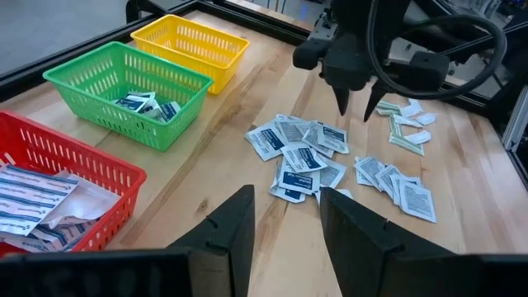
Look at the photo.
Query: What is the remaining forward travel for the fingers to reach the red basket located at (37,148)?
Result: 13.8cm
Query: For the gripper to line up with the yellow basket located at (196,46), what vertical move in the gripper frame is needed?
Result: up 6.8cm
Query: Distance from the jaw tips to the striped white-and-blue packet located at (34,192) along the approach axis?
Result: 9.8cm
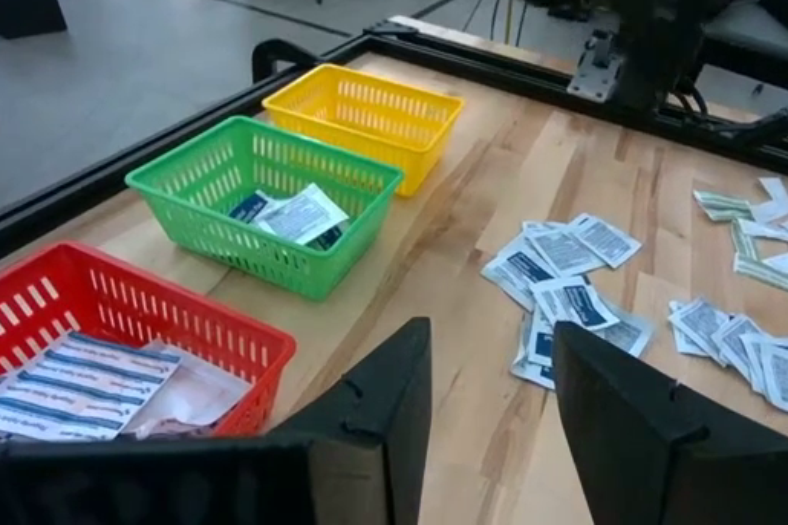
Query: What is the remaining forward travel for the fingers to reach the green basket located at (245,158)?
Result: 30.9cm
Query: Distance from the jaw tips to the red basket located at (69,288) along the approach axis?
Result: 15.0cm
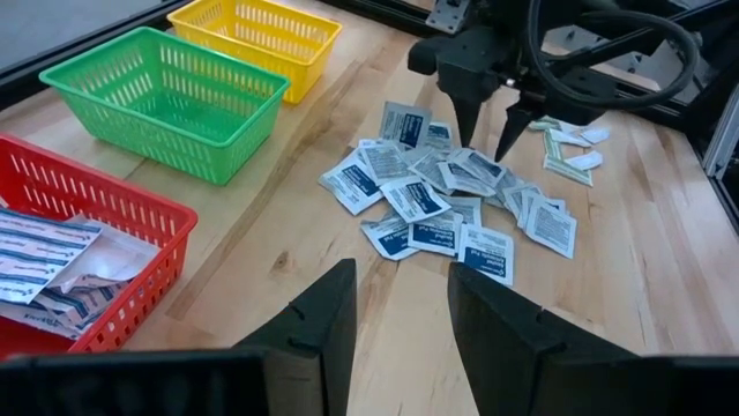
Query: What is the remaining forward travel for the fingers to reach the red basket located at (52,188)?
Result: 13.5cm
Query: Distance from the jaw tips to the yellow basket located at (278,38) along the approach axis?
Result: 40.5cm
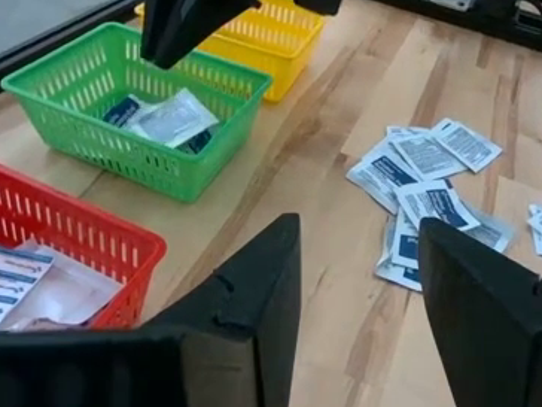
Query: What is the remaining forward travel for the fingers to reach the green basket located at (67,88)?
Result: 26.1cm
